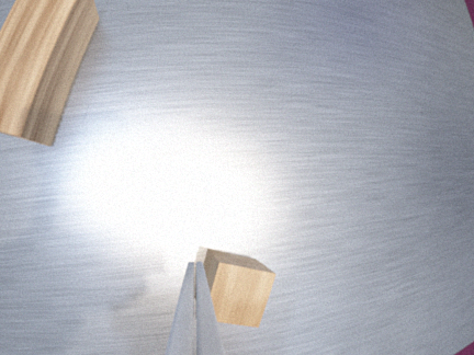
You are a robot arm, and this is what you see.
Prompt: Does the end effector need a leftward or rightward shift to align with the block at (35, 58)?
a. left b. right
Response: a. left

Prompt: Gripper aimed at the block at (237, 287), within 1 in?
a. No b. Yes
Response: a. No

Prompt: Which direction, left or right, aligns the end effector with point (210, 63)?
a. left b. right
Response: b. right

